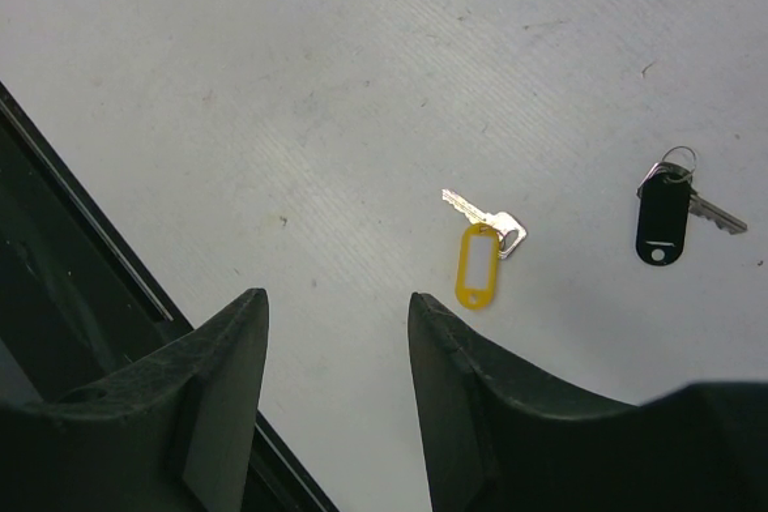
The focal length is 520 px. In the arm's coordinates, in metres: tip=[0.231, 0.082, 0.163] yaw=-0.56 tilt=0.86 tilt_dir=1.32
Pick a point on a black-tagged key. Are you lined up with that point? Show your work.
Black-tagged key: pixel (665, 192)
Spot straight below the gripper: (435, 255)
Offset right in the picture ~ 0.119 m
Offset up in the picture ~ 0.037 m
Picture right, in the arm's axes = (cos(yaw), sin(yaw)) = (cos(-0.56), sin(-0.56)) = (0.847, -0.531)
Picture up, in the arm's axes = (-sin(yaw), cos(yaw)) = (0.531, 0.847)
Move = offset right * picture right + offset up * picture up = 0.119 * (0.847, -0.531) + 0.037 * (0.531, 0.847) = (0.120, -0.032) m
Target = tip + move = (0.231, 0.082) + (0.120, -0.032) = (0.351, 0.050) m
Length of the move = sqrt(0.120**2 + (-0.032)**2) = 0.124 m
Lined up (within 0.02 m)? 0.124 >= 0.02, so no
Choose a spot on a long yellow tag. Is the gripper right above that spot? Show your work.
Long yellow tag: pixel (478, 244)
Spot straight below the gripper: (435, 255)
Offset right in the picture ~ 0.026 m
Offset up in the picture ~ 0.008 m
Picture right, in the arm's axes = (cos(yaw), sin(yaw)) = (cos(-0.56), sin(-0.56)) = (0.847, -0.531)
Picture up, in the arm's axes = (-sin(yaw), cos(yaw)) = (0.531, 0.847)
Move = offset right * picture right + offset up * picture up = 0.026 * (0.847, -0.531) + 0.008 * (0.531, 0.847) = (0.026, -0.007) m
Target = tip + move = (0.231, 0.082) + (0.026, -0.007) = (0.257, 0.075) m
Length of the move = sqrt(0.026**2 + (-0.007)**2) = 0.027 m
Lined up (within 0.02 m)? 0.027 >= 0.02, so no
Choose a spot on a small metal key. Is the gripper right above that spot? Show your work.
Small metal key: pixel (499, 221)
Spot straight below the gripper: (435, 255)
Offset right in the picture ~ 0.037 m
Offset up in the picture ~ 0.021 m
Picture right, in the arm's axes = (cos(yaw), sin(yaw)) = (cos(-0.56), sin(-0.56)) = (0.847, -0.531)
Picture up, in the arm's axes = (-sin(yaw), cos(yaw)) = (0.531, 0.847)
Move = offset right * picture right + offset up * picture up = 0.037 * (0.847, -0.531) + 0.021 * (0.531, 0.847) = (0.042, -0.002) m
Target = tip + move = (0.231, 0.082) + (0.042, -0.002) = (0.273, 0.080) m
Length of the move = sqrt(0.042**2 + (-0.002)**2) = 0.042 m
Lined up (within 0.02 m)? 0.042 >= 0.02, so no
